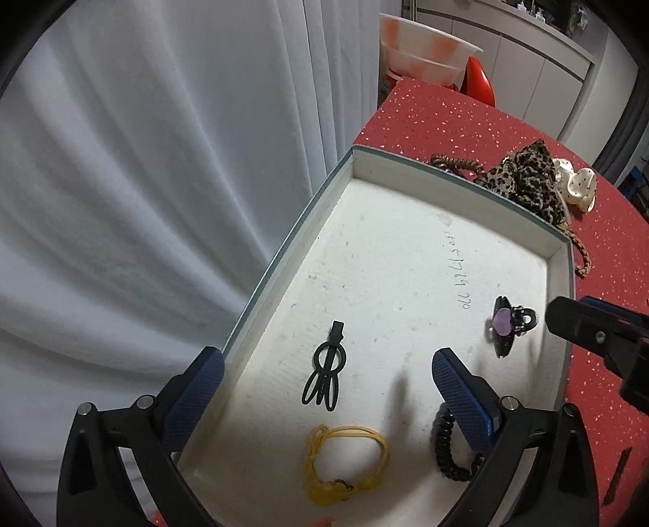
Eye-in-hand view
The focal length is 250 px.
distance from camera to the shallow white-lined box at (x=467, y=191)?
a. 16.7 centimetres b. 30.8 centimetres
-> a.
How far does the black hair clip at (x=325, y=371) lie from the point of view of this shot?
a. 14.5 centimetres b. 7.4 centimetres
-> a.
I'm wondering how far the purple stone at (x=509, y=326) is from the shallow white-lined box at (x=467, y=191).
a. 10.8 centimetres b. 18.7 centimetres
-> a.
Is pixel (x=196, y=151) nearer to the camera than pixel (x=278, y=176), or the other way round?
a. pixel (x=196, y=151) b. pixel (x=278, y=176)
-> a.
